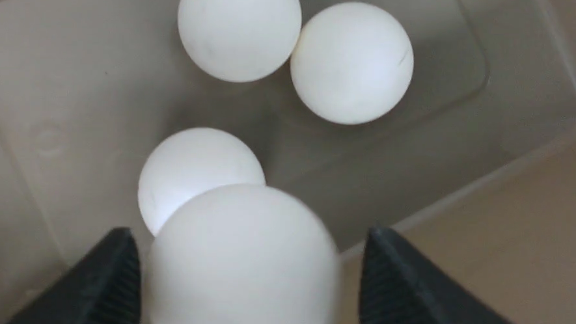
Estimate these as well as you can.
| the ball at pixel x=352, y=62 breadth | 3.8 centimeters. |
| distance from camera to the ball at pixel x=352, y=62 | 18.5 centimeters. |
